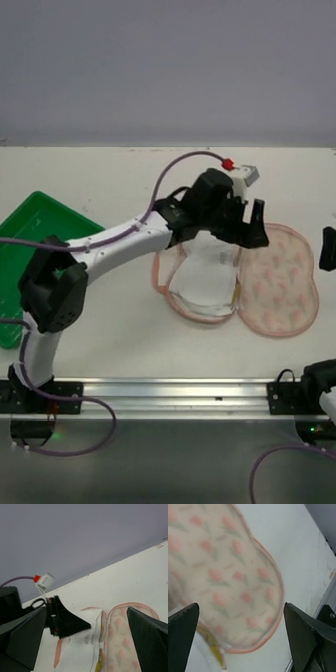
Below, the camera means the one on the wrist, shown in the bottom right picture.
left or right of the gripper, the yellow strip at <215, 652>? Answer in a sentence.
Measured against the claw, the yellow strip at <215, 652> lies left.
